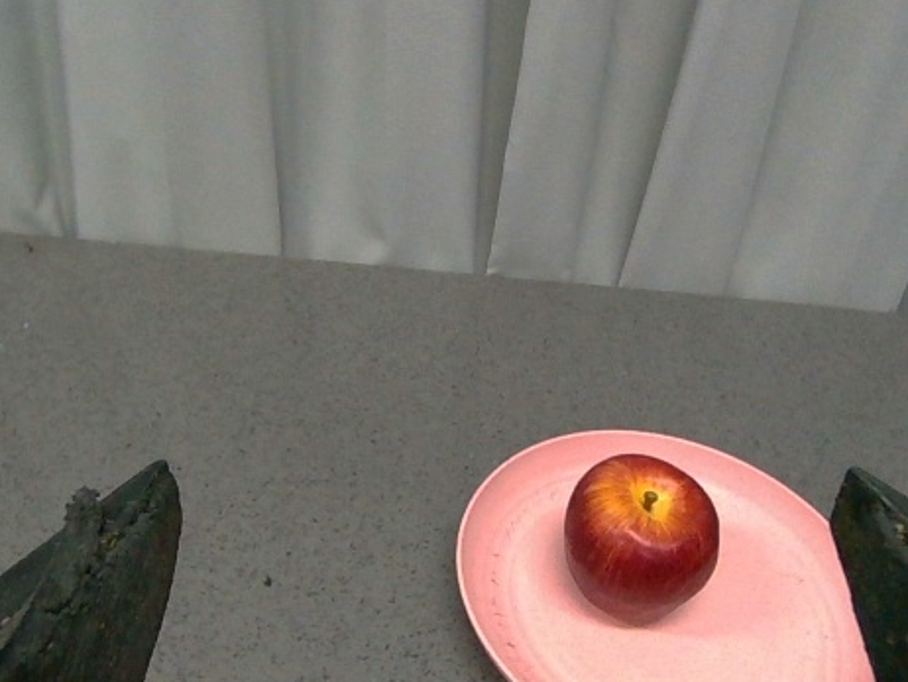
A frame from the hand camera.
Is the apple small enough across to fit a 5 inches opening?
Yes

What's the z-distance of the apple from the camera? Round it. Don't use digits.
Fifteen inches

